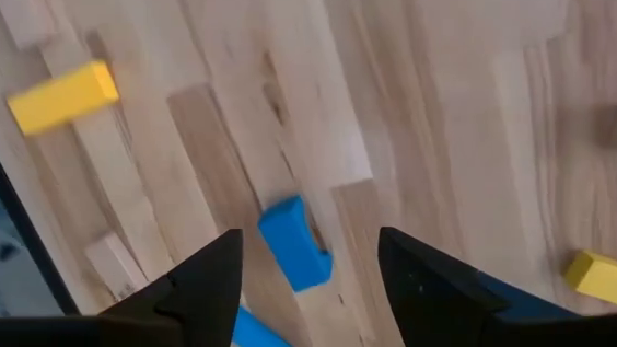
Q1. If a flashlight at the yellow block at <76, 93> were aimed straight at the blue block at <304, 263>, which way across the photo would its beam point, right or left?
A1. Right.

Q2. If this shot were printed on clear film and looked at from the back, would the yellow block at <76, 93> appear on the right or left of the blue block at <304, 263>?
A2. Right.

